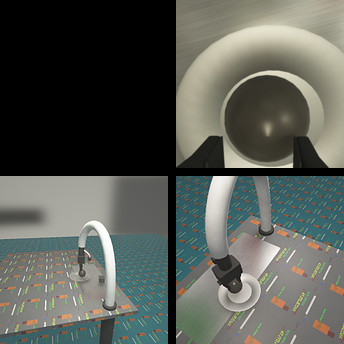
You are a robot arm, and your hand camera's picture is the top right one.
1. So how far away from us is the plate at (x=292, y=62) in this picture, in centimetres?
Around 15.8 centimetres.
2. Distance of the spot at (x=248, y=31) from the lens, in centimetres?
Around 14.8 centimetres.
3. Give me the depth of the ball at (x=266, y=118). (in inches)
Around 4.2 inches.
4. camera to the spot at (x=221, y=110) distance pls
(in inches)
Around 6.9 inches.
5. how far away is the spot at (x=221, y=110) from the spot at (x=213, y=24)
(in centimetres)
Around 8.1 centimetres.
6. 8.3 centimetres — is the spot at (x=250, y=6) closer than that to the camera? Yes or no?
No.
